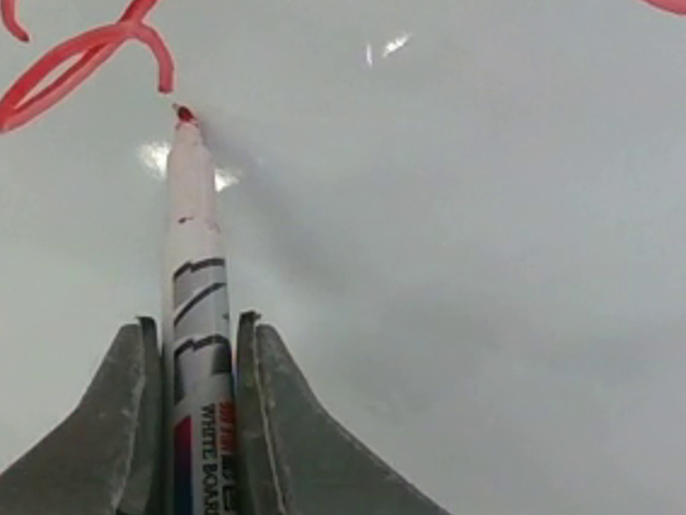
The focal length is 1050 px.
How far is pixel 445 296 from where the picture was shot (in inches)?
7.36

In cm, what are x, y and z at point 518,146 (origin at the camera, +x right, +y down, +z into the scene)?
(2.8, -1.8, 17.3)

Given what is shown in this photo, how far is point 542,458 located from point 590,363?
0.022 metres

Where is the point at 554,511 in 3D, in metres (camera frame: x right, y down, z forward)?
(0.038, 0.046, 0.199)

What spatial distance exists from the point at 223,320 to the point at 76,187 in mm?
63

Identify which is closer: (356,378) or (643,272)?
(643,272)

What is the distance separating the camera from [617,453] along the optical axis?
191 mm

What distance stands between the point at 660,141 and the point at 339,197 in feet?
0.173

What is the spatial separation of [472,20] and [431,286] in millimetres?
47

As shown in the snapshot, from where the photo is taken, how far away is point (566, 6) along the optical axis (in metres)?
0.163

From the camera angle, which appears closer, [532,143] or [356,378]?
[532,143]

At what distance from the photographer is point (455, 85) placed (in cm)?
17.1

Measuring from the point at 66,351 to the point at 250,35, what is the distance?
0.080 meters

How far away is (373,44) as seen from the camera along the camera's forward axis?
172 millimetres

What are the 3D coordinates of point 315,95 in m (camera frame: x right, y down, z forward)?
(-0.005, -0.028, 0.178)

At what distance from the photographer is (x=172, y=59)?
0.594 ft

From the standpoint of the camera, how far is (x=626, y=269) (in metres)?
0.177

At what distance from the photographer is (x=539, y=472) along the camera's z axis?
0.645 feet

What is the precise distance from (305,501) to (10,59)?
132mm

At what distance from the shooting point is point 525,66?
168 mm
